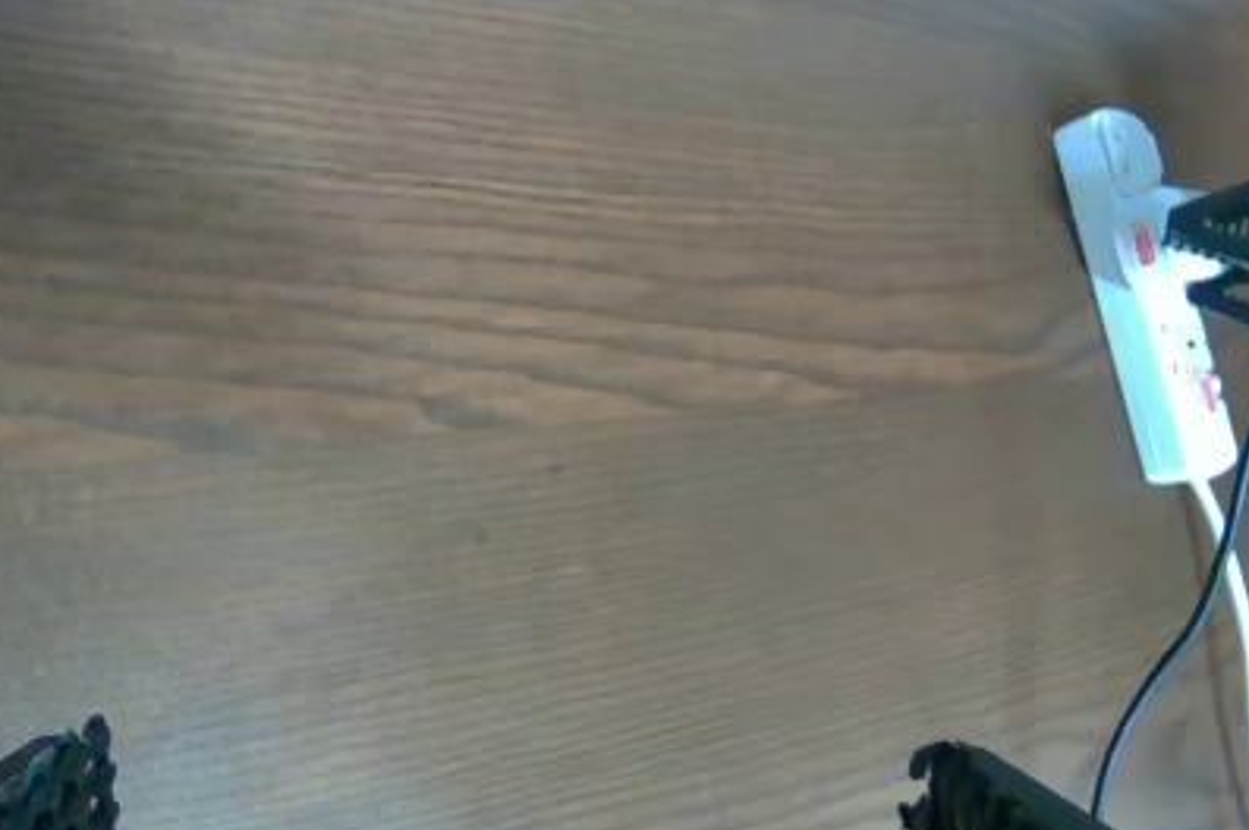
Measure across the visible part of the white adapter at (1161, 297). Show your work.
Actual span: about 20.6 cm
Endpoints: (1108, 108), (1212, 477)
Apparent span = sqrt((1212 - 1108)^2 + (477 - 108)^2) = 383 px
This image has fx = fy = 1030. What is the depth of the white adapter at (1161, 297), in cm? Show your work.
Depth = focal length * actual span / apparent span = 1030 * 20.6 / 383 = 55.4 cm
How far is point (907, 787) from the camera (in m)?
0.417
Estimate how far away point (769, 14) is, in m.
0.477
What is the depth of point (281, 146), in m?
0.340
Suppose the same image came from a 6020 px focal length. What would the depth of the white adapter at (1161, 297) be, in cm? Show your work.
Depth = focal length * actual span / apparent span = 6020 * 20.6 / 383 = 323.8 cm
